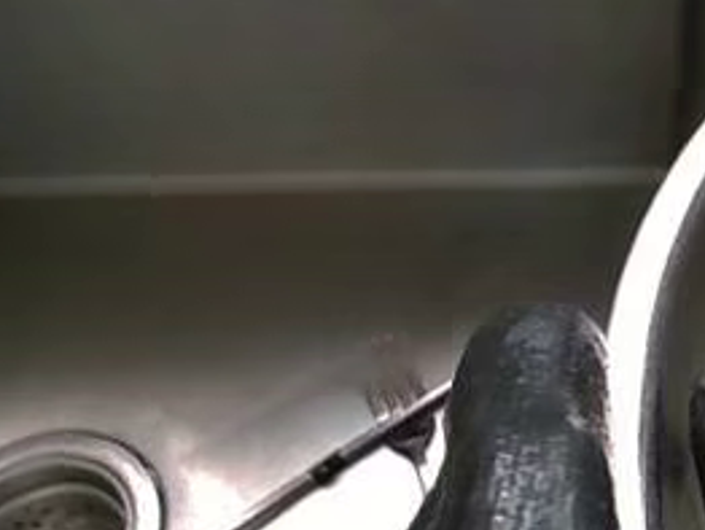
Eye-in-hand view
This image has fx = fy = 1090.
How far do you reckon pixel (243, 345) is from the fork near (407, 431)?

3.7 inches.

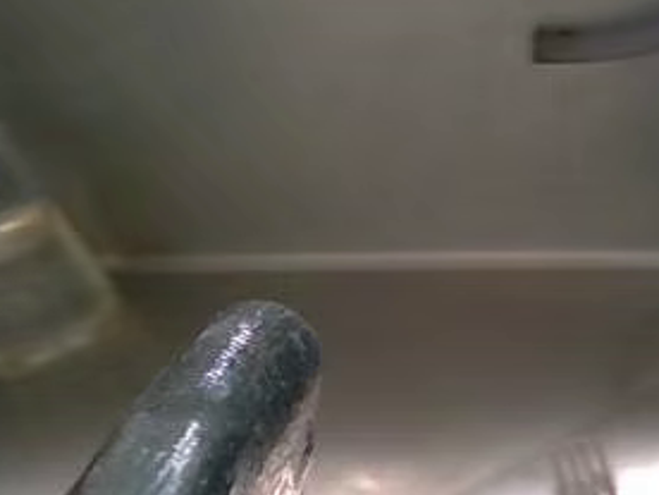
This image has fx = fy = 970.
How far do you reckon pixel (435, 123) is from pixel (602, 491)?

7.0 inches.

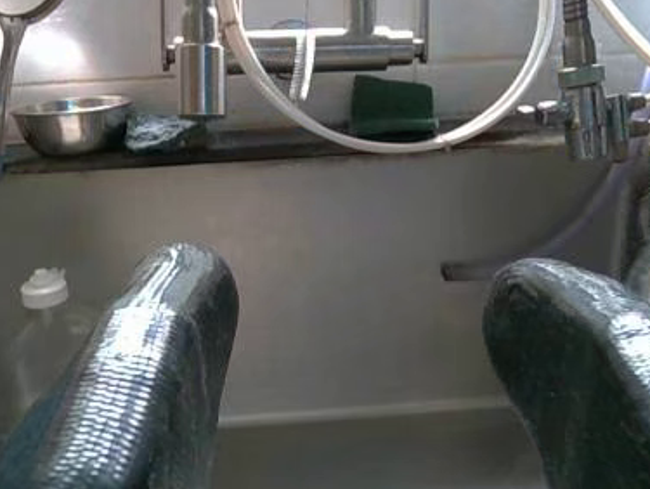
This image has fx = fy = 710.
How far do you reckon pixel (522, 167) is from pixel (273, 115)?

7.4 inches.

